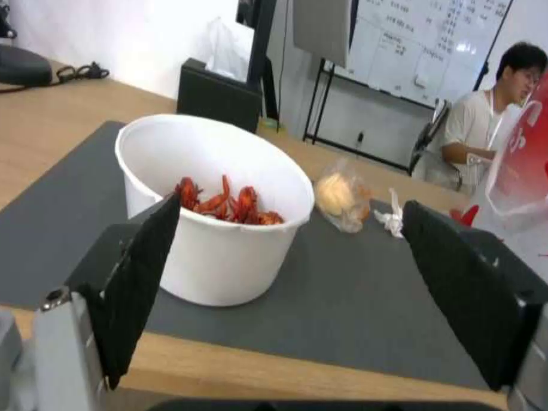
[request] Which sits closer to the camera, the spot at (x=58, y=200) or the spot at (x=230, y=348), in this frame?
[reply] spot at (x=230, y=348)
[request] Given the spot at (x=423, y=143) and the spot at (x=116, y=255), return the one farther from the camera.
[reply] spot at (x=423, y=143)
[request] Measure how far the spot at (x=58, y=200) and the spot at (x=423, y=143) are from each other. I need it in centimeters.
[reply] 250.1
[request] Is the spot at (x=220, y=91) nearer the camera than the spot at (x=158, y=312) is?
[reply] nope
